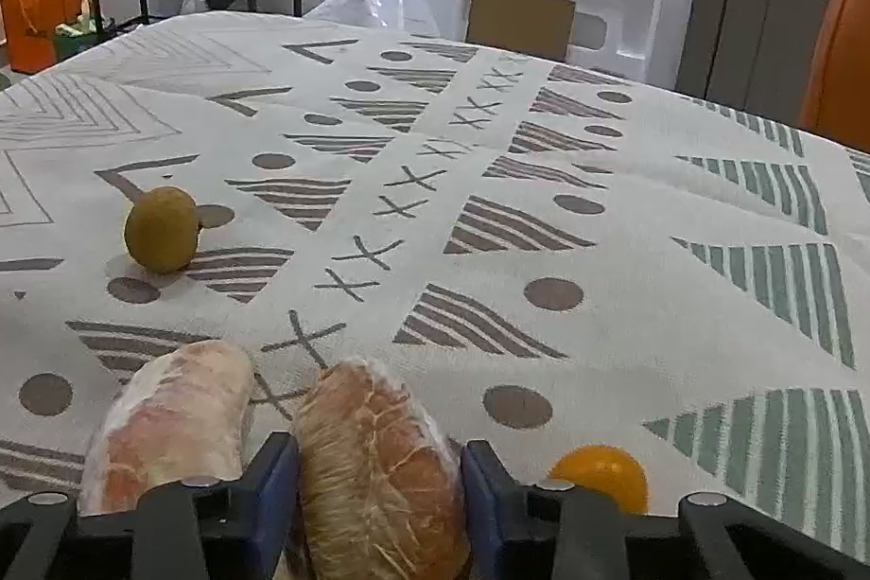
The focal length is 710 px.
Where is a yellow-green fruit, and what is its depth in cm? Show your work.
Position in the image: (161, 233)
Opposite edges: (156, 273), (166, 187)
Size in pixels = √((166 − 156)² + (273 − 187)²) = 87 px
True size ≈ 2.8 cm
Depth = focal length × true size ÷ size in pixels = 710 × 2.8 ÷ 87 = 22.9 cm
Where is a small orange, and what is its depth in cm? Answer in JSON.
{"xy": [601, 467], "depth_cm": 14.7}
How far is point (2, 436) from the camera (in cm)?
17.4
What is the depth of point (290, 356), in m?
0.20
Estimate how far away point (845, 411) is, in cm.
17.9
